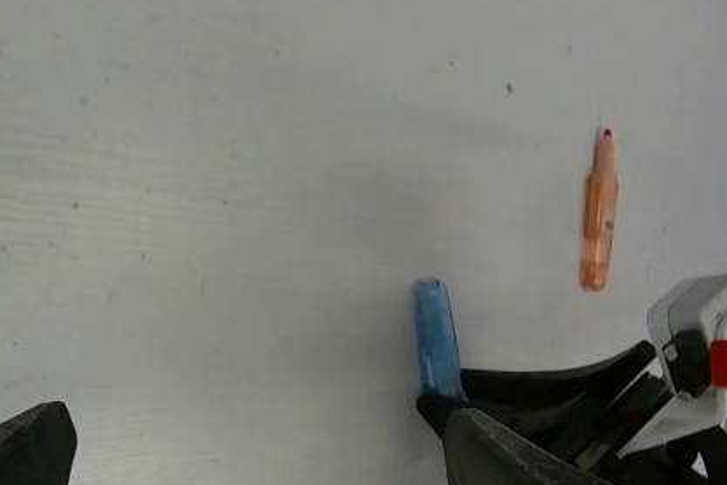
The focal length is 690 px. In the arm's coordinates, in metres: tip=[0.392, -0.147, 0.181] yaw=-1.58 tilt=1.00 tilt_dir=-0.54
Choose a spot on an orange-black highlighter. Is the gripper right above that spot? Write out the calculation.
Orange-black highlighter: at (600, 206)
Where the gripper would land: (26, 362)
Gap right in the image ~ 0.398 m
Gap up in the image ~ 0.092 m
Image right, in the arm's axes = (cos(yaw), sin(yaw)) = (cos(-1.58), sin(-1.58)) = (-0.009, -1.000)
Image up, in the arm's axes = (-sin(yaw), cos(yaw)) = (1.000, -0.009)
Move = gap right * image right + gap up * image up = 0.398 * (-0.009, -1.000) + 0.092 * (1.000, -0.009) = (0.088, -0.399) m
Goal = tip + move = (0.392, -0.147) + (0.088, -0.399) = (0.480, -0.546) m
Length of the move = sqrt(0.088**2 + (-0.399)**2) = 0.409 m
Lined up (within 0.02 m)? 0.409 >= 0.02, so no
